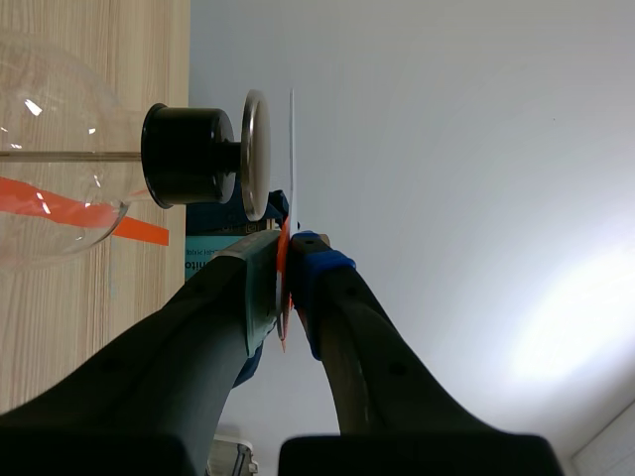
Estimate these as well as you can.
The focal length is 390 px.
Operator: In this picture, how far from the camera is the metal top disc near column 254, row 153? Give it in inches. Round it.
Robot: The camera is 5 in from the metal top disc near column 254, row 153.
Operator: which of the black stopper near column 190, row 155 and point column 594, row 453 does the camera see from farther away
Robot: The more distant is point column 594, row 453.
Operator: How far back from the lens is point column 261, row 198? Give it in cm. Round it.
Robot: I'd say 15 cm.
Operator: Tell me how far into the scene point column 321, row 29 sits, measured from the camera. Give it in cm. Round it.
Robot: I'd say 84 cm.
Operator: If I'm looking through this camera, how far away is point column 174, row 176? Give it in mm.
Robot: Maybe 134 mm.
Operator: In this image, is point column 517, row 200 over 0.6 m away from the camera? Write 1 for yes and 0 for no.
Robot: 1
